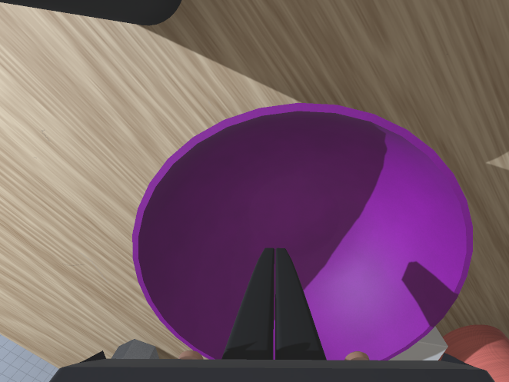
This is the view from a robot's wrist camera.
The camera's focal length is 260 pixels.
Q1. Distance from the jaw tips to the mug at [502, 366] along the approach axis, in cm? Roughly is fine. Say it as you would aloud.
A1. Four centimetres

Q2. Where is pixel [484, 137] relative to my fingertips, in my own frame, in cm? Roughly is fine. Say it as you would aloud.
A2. Right: fourteen centimetres, up: four centimetres and forward: eight centimetres

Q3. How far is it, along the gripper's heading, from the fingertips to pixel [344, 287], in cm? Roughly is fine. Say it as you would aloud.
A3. Six centimetres

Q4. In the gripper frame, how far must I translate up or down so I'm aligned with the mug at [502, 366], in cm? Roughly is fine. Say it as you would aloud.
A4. Down: fourteen centimetres

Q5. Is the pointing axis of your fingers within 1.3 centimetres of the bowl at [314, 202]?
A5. No

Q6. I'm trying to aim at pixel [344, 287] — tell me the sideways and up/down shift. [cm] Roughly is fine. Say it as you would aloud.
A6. Right: five centimetres and down: seven centimetres

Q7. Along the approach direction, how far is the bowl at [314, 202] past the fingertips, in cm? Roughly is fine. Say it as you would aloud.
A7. Eight centimetres

